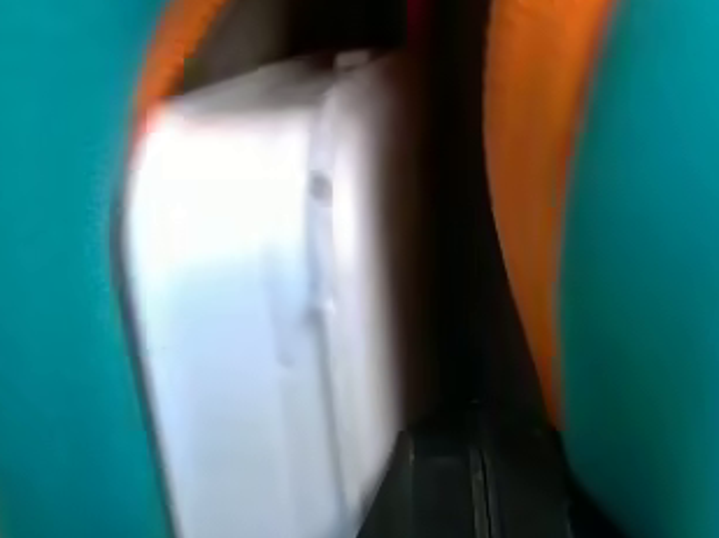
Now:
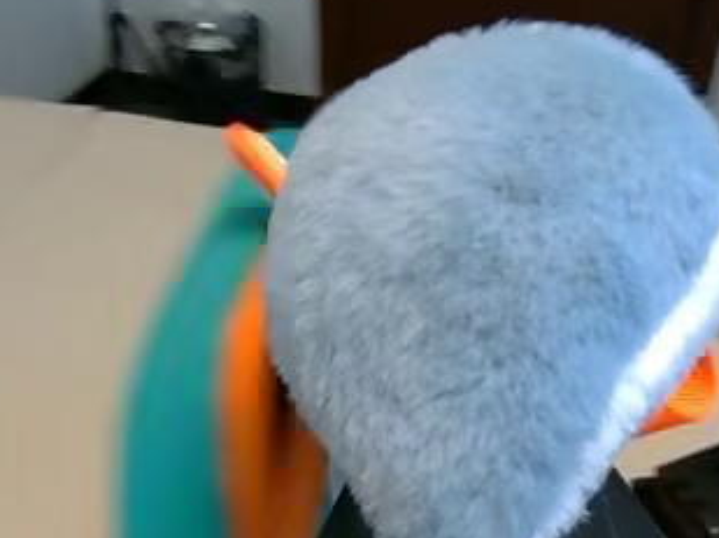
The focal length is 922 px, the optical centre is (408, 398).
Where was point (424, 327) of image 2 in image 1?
moved
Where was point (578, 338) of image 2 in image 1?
moved
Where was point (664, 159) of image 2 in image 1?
moved
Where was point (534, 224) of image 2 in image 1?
moved
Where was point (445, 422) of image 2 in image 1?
moved
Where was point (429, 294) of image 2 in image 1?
moved
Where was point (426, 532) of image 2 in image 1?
moved
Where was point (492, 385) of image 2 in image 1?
moved
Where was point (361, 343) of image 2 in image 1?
moved
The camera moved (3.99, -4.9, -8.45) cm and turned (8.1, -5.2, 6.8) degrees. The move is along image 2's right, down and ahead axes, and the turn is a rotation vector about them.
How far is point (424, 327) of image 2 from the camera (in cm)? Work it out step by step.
In image 1: it moved, so can't triangulate
Depth by eye ≈ 9.5 cm
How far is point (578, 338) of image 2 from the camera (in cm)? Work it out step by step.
In image 1: it moved, so can't triangulate
Depth by eye ≈ 9.2 cm
